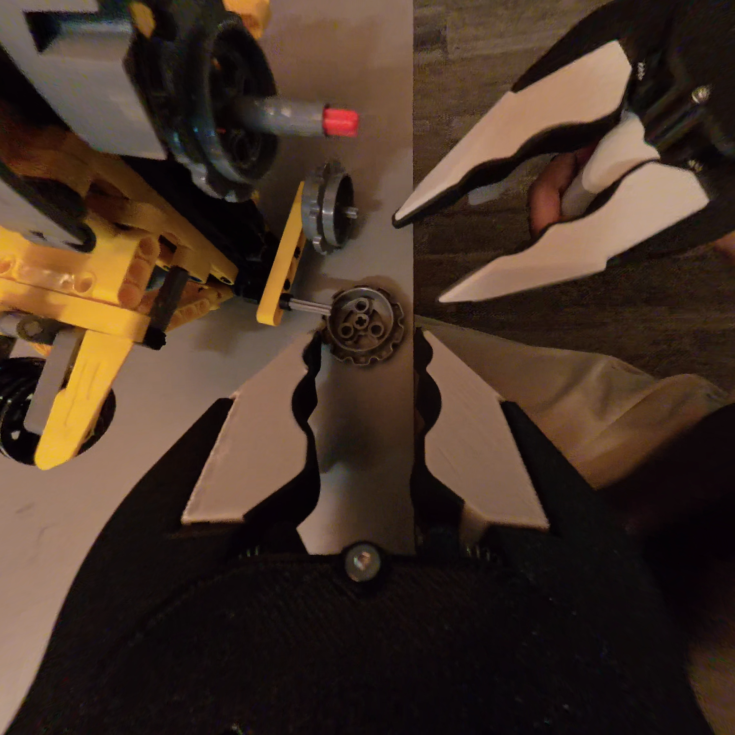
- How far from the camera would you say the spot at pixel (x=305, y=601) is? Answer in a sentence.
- It's roughly 0.047 m from the lens.
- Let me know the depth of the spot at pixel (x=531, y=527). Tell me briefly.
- Roughly 0.062 m.
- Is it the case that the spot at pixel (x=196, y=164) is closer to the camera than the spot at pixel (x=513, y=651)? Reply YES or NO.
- NO
